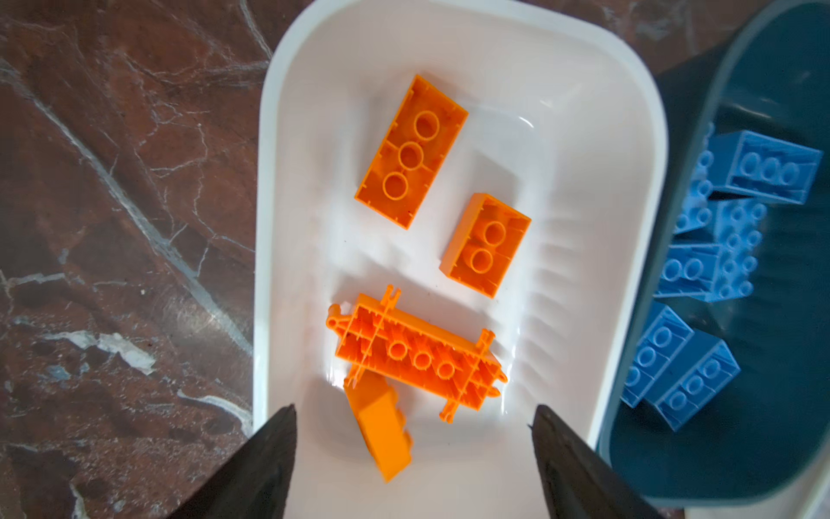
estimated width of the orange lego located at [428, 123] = 3.2 cm
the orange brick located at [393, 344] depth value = 16.8 cm
